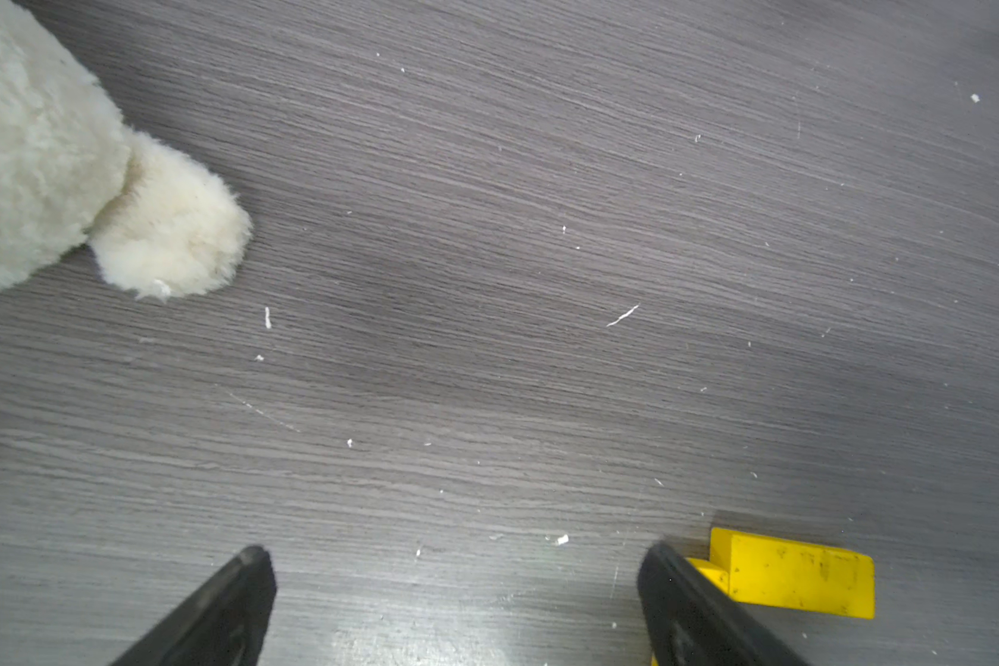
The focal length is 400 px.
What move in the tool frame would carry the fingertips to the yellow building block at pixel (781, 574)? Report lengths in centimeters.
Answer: right: 17.3 cm; down: 10.2 cm; forward: 7.0 cm
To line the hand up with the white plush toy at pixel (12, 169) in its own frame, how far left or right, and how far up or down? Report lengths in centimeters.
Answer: left: 13.0 cm; up: 7.8 cm
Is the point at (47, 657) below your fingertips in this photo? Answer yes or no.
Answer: yes
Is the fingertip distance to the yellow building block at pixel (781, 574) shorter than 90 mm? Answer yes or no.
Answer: no
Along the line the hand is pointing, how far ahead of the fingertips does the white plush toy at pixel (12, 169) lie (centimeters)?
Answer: 6.7 cm
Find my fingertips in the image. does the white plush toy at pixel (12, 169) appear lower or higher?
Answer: higher
